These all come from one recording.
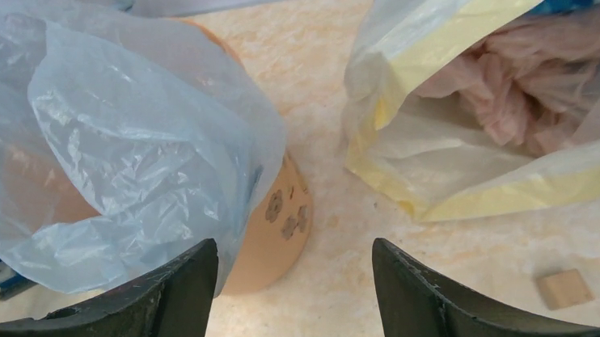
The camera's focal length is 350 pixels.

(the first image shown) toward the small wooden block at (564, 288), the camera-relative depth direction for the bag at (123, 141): farther
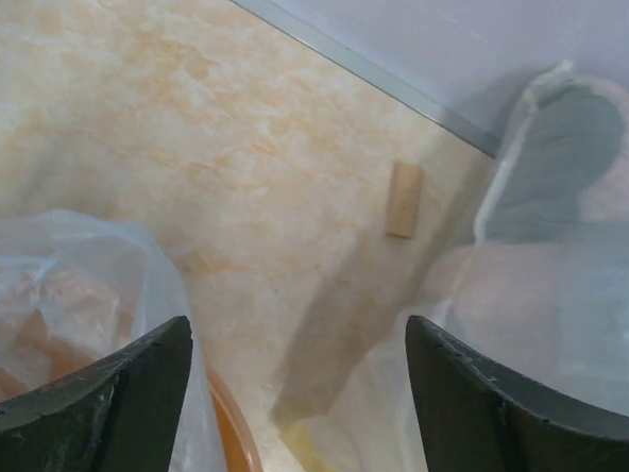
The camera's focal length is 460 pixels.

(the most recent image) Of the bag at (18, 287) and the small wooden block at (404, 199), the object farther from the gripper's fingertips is the small wooden block.
